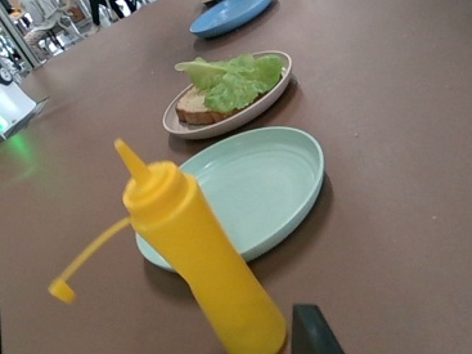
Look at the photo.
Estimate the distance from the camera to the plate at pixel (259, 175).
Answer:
50.4 centimetres.
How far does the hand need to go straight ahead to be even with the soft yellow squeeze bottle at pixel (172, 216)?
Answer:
11.6 centimetres.
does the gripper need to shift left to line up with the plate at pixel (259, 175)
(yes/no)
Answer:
No.
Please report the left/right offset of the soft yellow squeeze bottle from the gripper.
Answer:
0.6 centimetres to the right.
